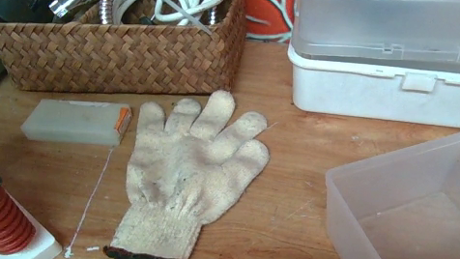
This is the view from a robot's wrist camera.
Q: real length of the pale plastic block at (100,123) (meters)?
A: ~0.101 meters
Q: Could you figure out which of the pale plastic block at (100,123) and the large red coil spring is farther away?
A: the pale plastic block
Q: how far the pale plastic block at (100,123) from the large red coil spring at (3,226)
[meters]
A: ~0.151 meters
